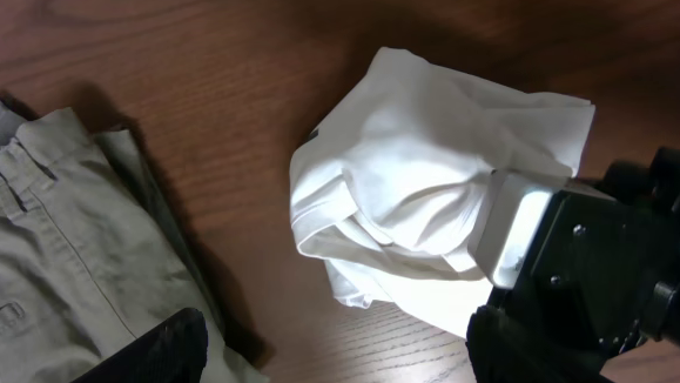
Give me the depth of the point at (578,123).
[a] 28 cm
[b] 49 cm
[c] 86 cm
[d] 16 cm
a
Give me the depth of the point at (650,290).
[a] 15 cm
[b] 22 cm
a
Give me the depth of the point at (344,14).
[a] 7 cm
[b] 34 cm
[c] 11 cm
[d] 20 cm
b
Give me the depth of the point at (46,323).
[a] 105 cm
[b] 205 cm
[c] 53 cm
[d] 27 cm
d
